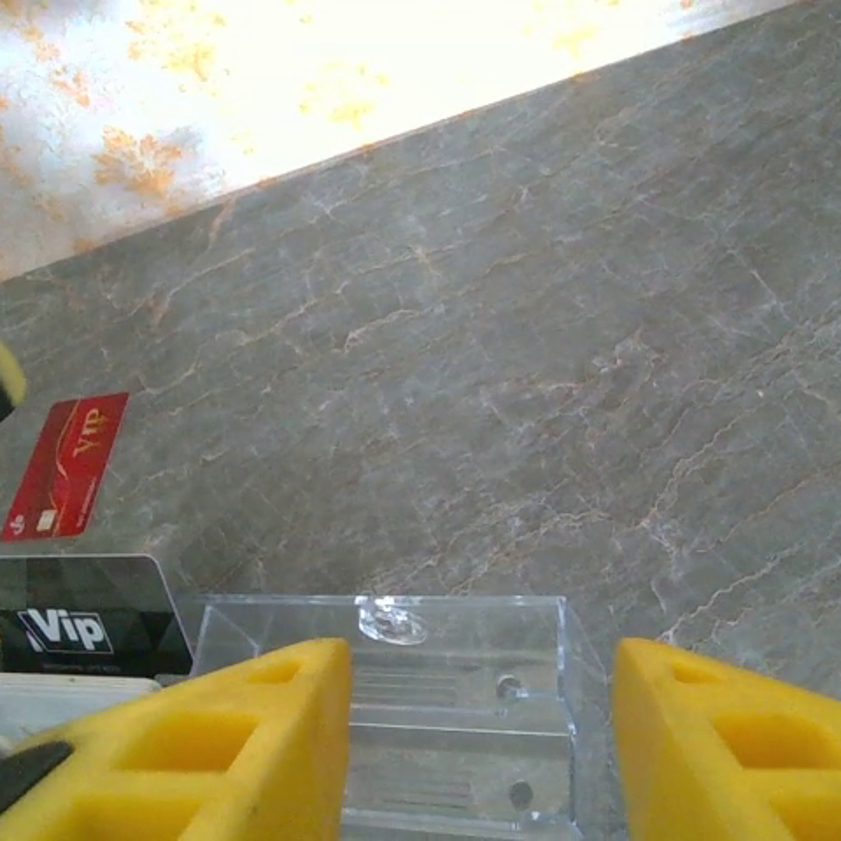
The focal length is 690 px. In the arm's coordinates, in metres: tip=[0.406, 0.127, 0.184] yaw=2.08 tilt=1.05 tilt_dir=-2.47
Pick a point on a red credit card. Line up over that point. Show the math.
Red credit card: at (60, 486)
Going straight down, the gripper lands at: (623, 778)
Gap right in the image: about -0.277 m
Gap up in the image: about 0.143 m
Image right, in the arm's axes = (cos(yaw), sin(yaw)) = (cos(2.08), sin(2.08)) = (-0.487, 0.873)
Image up, in the arm's axes = (-sin(yaw), cos(yaw)) = (-0.873, -0.487)
Move = gap right * image right + gap up * image up = -0.277 * (-0.487, 0.873) + 0.143 * (-0.873, -0.487) = (0.010, -0.311) m
New position = tip + move = (0.406, 0.127) + (0.010, -0.311) = (0.416, -0.184) m
Distance to move = sqrt(0.010^2 + (-0.311)^2) = 0.311 m
Lined up before the move (within 0.02 m)? 0.311 >= 0.02, so no
